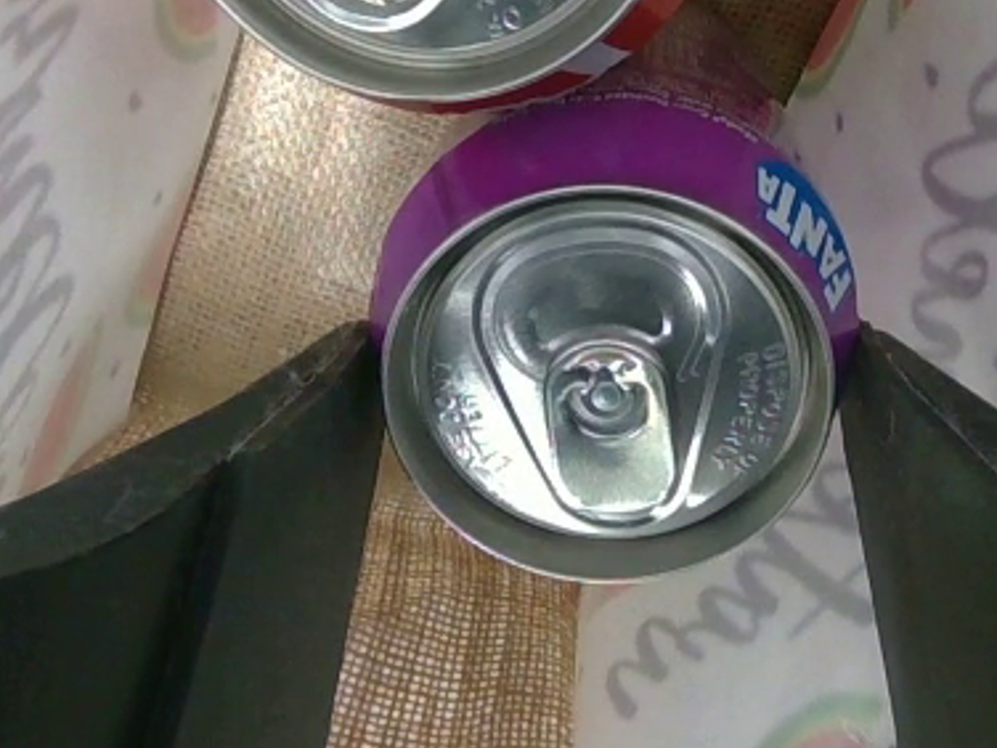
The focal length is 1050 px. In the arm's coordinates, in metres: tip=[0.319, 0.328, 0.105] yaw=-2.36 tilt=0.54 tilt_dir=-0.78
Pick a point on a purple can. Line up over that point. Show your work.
Purple can: pixel (616, 322)
Where the gripper would land: (612, 351)
Error right in the picture: about 0.001 m
Error up in the picture: about 0.014 m
Picture right, in the arm's axes = (cos(yaw), sin(yaw)) = (cos(-2.36), sin(-2.36)) = (-0.710, -0.704)
Picture up, in the arm's axes = (-sin(yaw), cos(yaw)) = (0.704, -0.710)
Move = error right * picture right + error up * picture up = 0.001 * (-0.710, -0.704) + 0.014 * (0.704, -0.710) = (0.009, -0.011) m
Target = tip + move = (0.319, 0.328) + (0.009, -0.011) = (0.328, 0.317) m
Distance to move = sqrt(0.009^2 + (-0.011)^2) = 0.014 m
Already lined up (within 0.02 m)? 0.014 < 0.02, so yes
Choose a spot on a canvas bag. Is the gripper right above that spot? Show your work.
Canvas bag: pixel (462, 637)
Where the gripper would land: (612, 351)
Error right in the picture: about -0.033 m
Error up in the picture: about -0.087 m
Picture right, in the arm's axes = (cos(yaw), sin(yaw)) = (cos(-2.36), sin(-2.36)) = (-0.710, -0.704)
Picture up, in the arm's axes = (-sin(yaw), cos(yaw)) = (0.704, -0.710)
Move = error right * picture right + error up * picture up = -0.033 * (-0.710, -0.704) + (-0.087) * (0.704, -0.710) = (-0.038, 0.085) m
Target = tip + move = (0.319, 0.328) + (-0.038, 0.085) = (0.281, 0.413) m
Distance to move = sqrt((-0.038)^2 + 0.085^2) = 0.093 m
Lined up (within 0.02 m)? 0.093 >= 0.02, so no
